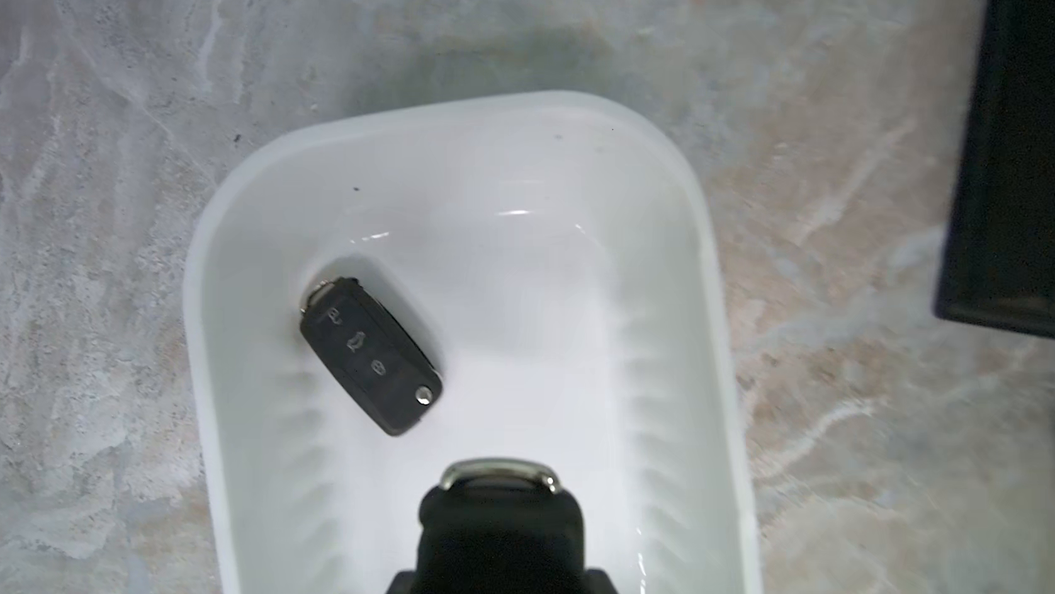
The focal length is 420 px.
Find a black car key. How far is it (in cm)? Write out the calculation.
Pixel: (355, 336)
Edges: (315, 289), (422, 416)
Span in pixels = √((422 − 315)² + (416 − 289)²) = 166 px
True span ≈ 7.0 cm
Depth = focal length × true span / span in pixels = 420 × 7.0 / 166 = 17.7 cm
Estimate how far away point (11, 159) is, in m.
0.19
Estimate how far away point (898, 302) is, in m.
0.20
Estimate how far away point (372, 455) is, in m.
0.20
